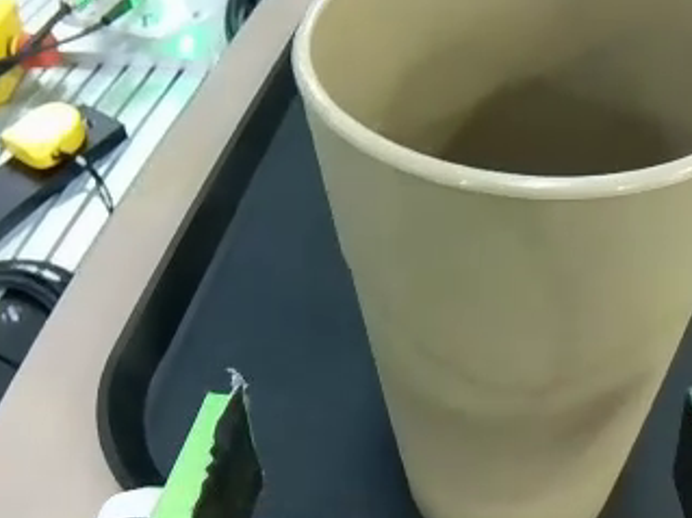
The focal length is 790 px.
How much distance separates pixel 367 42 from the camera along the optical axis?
156 millimetres

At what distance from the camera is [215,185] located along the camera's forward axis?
334mm

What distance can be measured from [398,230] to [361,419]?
0.507ft

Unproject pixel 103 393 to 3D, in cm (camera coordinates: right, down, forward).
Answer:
(-8.6, 4.8, 26.5)

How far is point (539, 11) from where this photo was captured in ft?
0.544

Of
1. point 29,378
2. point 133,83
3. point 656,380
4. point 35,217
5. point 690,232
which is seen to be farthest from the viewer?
point 133,83

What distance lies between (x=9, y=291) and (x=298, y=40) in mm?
441

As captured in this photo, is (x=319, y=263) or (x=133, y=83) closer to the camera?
(x=319, y=263)

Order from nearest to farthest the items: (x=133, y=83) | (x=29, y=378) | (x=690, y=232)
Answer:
(x=690, y=232) → (x=29, y=378) → (x=133, y=83)

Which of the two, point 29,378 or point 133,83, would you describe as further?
point 133,83

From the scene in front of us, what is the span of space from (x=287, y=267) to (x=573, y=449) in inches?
6.76

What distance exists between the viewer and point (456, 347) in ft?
0.445

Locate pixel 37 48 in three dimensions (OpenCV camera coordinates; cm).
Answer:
(-28.3, -18.3, 65.9)

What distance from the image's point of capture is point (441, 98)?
0.180 meters

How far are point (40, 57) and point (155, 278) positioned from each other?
47.7 cm

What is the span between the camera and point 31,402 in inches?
11.10

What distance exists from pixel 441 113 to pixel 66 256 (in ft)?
1.411

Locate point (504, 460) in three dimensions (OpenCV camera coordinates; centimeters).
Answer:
(3.4, 4.5, 16.7)

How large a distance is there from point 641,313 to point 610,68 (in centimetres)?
7.0

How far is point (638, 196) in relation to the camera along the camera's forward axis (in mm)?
99

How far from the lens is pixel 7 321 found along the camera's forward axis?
0.490m

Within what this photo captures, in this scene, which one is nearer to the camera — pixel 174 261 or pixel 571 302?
pixel 571 302

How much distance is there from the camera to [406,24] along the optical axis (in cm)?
16.2
